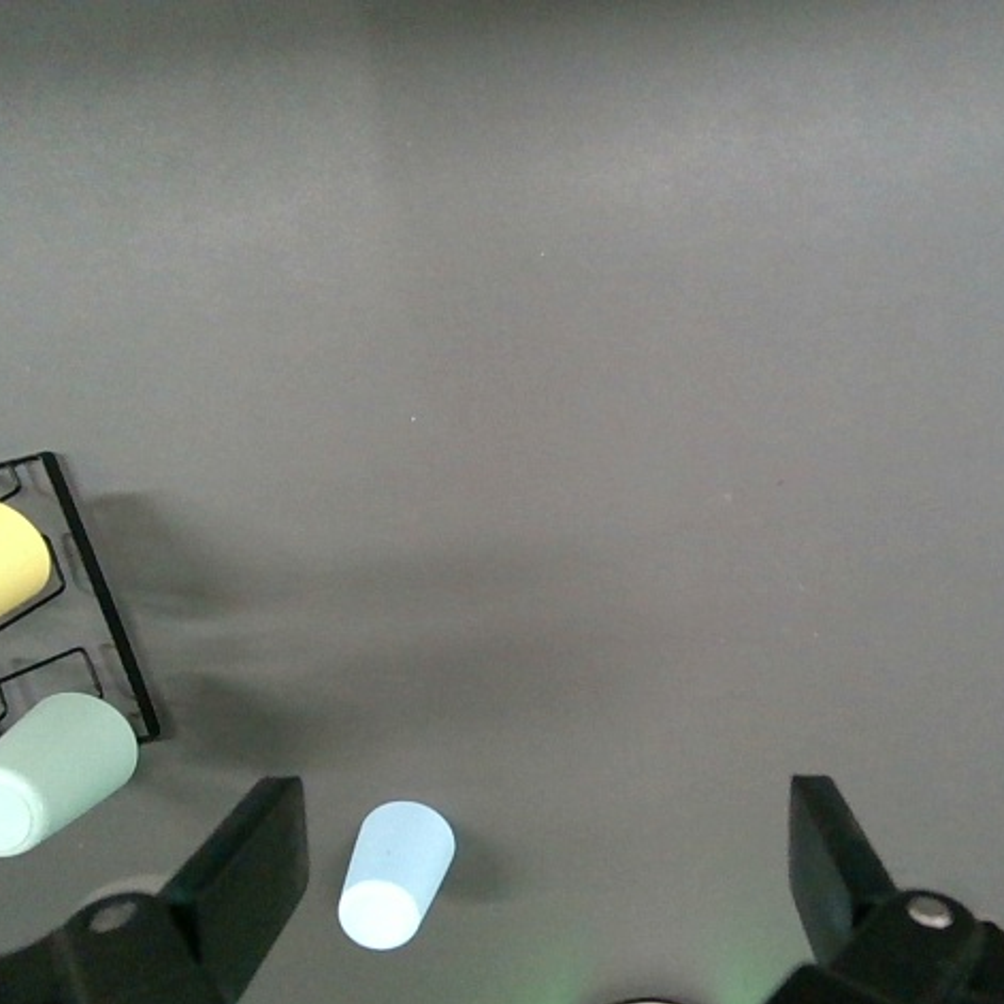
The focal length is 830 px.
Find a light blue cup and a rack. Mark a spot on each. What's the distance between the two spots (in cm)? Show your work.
Light blue cup: at (406, 843), depth ≈ 60.6 cm
Rack: at (9, 666), depth ≈ 62.2 cm
Difference in the image plane ≈ 33.1 cm
Depth difference = 62.2 - 60.6 = 1.6 cm
Total distance = sqrt(difference in the image plane^2 + depth difference^2) = sqrt(33.1^2 + 1.6^2) = 33.1 cm
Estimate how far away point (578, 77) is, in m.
0.507
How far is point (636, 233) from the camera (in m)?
0.530
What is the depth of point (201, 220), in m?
0.534
